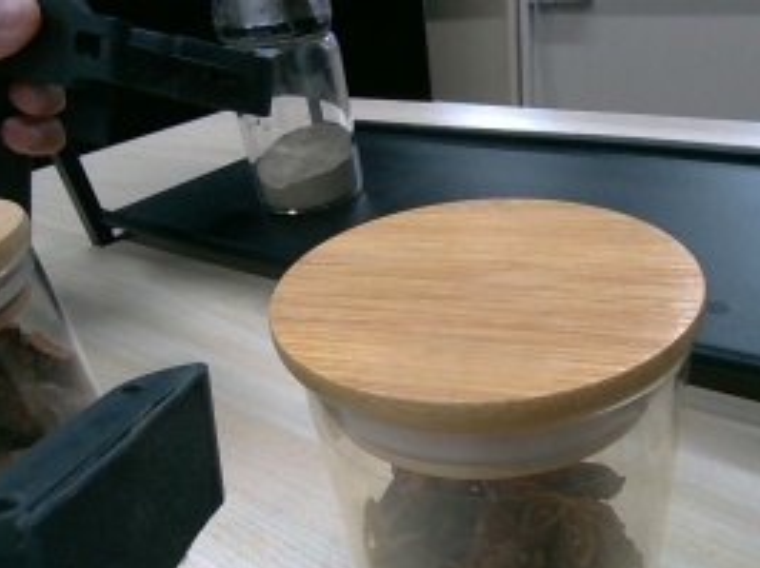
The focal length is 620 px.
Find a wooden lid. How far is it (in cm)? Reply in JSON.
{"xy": [487, 315], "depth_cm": 8.8}
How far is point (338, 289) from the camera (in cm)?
9.9
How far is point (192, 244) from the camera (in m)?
0.31
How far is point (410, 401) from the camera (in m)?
0.07
